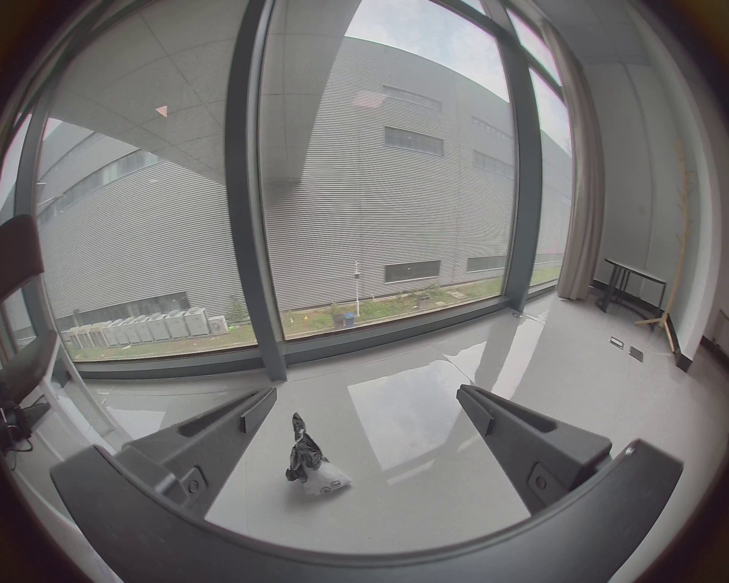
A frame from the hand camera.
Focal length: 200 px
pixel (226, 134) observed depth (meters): 0.369
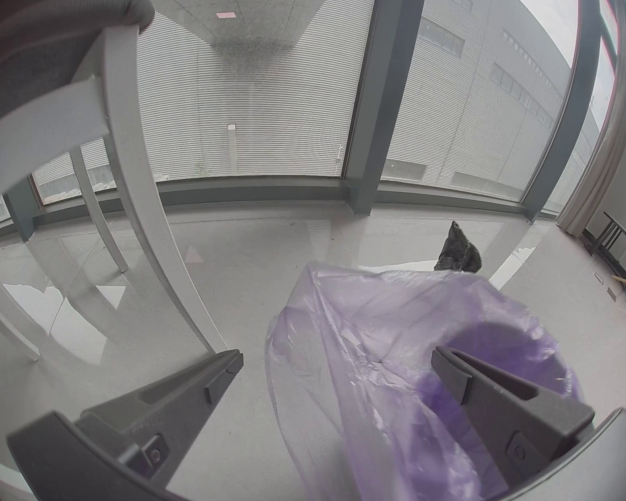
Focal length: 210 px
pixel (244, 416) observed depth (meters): 0.256
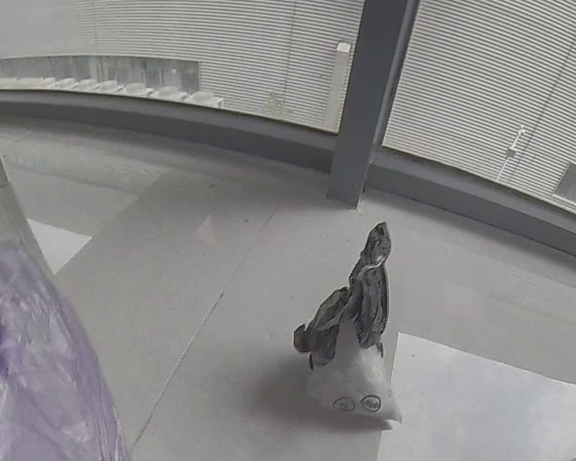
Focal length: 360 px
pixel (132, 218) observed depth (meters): 0.630
